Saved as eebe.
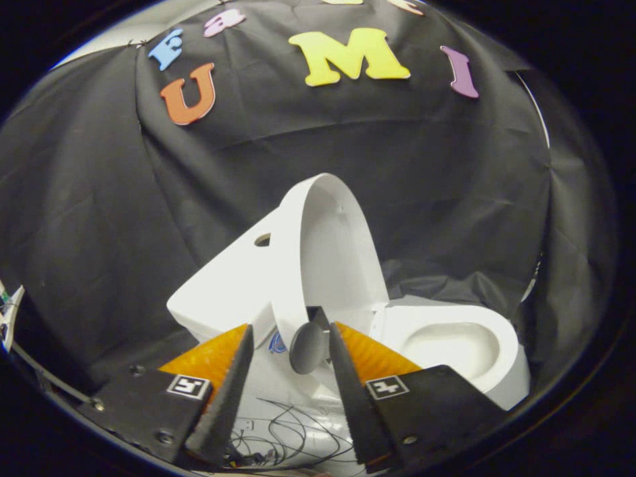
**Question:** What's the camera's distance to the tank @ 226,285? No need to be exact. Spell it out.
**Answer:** twenty-three centimetres

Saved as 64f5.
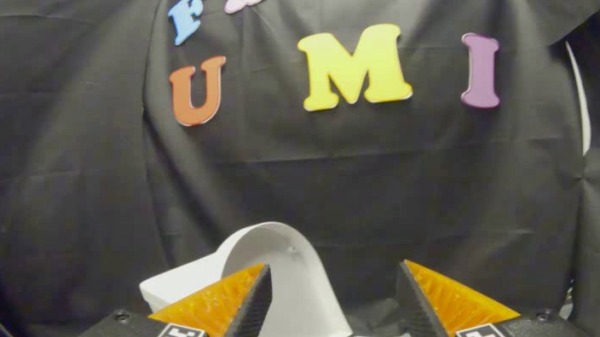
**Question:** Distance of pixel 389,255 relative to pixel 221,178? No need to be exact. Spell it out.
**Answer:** eighty centimetres

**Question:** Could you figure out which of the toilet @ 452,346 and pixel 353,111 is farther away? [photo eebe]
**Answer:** pixel 353,111

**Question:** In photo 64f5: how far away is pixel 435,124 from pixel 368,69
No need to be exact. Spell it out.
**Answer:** thirty-three centimetres

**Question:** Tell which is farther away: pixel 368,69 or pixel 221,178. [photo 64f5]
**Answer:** pixel 221,178

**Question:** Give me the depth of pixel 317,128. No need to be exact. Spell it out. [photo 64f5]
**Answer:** one hundred centimetres

